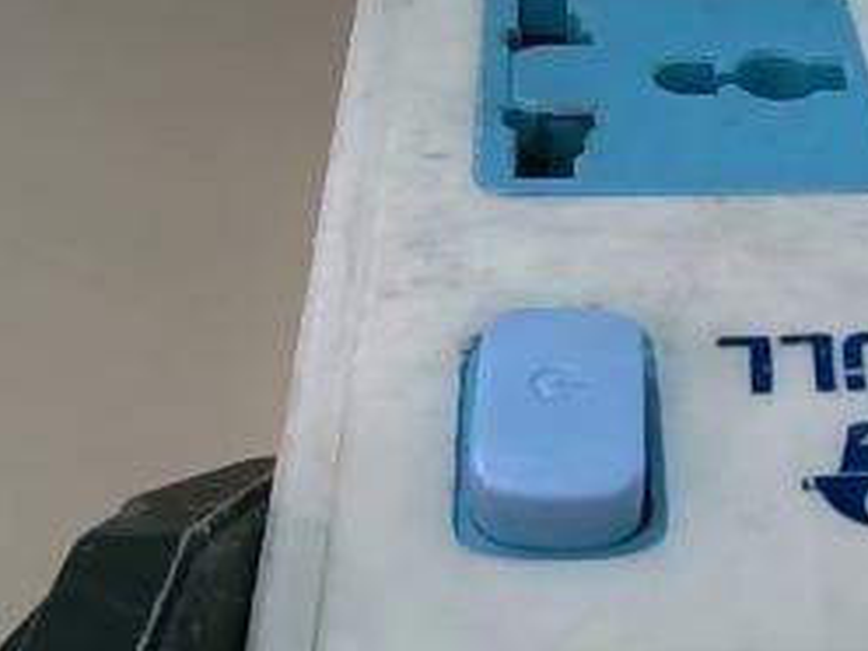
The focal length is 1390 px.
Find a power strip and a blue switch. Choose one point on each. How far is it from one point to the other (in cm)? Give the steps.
Power strip: pixel (701, 204), depth: about 9.9 cm
Blue switch: pixel (551, 428), depth: about 7.7 cm
Offset in the image plane: about 1.8 cm
Depth offset = 9.9 - 7.7 = 2.2 cm
Total distance = sqrt(offset in the image plane^2 + depth offset^2) = sqrt(1.8^2 + 2.2^2) = 2.8 cm
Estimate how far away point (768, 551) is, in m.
0.08
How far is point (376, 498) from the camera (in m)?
0.08
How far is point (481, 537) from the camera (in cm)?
7.7
